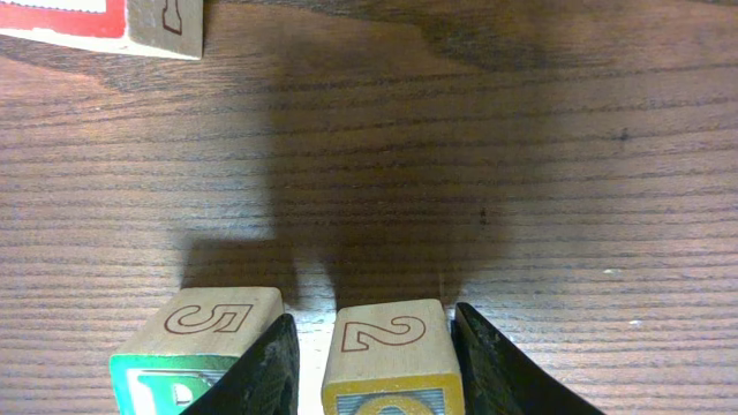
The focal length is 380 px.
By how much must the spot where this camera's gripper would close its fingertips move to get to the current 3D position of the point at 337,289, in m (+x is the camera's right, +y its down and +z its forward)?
(-0.008, -0.011, 0.009)

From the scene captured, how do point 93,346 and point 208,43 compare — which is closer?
point 208,43

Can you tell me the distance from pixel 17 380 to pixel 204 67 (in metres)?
0.116

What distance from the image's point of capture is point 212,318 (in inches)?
3.53

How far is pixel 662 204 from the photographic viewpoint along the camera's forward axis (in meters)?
0.094

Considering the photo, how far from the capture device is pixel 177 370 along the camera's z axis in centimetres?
7.8

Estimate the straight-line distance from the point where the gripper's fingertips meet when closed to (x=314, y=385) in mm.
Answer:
30

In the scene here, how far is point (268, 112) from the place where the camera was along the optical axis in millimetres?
93

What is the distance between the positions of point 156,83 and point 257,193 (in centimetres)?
3.6

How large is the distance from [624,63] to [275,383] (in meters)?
0.105

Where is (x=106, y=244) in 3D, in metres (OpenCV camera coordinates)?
(-0.072, 0.011, 0.104)

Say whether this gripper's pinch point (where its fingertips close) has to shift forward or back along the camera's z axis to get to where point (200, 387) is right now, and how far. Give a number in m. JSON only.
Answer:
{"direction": "back", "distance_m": 0.017}

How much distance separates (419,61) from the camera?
88 millimetres

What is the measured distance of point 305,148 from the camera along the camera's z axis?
0.095m

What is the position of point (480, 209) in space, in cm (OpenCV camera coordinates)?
(3.0, 0.1, 9.6)

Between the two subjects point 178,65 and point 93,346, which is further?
point 93,346

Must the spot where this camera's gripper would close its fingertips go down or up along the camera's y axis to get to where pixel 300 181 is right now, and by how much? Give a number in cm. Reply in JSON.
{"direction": "up", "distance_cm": 4.1}

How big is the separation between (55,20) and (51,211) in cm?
6.3

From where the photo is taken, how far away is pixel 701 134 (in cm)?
8.9

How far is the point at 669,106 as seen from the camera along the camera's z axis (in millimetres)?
88

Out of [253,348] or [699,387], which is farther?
[699,387]

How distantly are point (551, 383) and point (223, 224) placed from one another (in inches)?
3.27

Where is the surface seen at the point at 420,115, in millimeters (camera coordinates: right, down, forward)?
(13, -22, 91)

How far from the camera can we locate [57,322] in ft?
0.364

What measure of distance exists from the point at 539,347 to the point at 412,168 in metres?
0.063
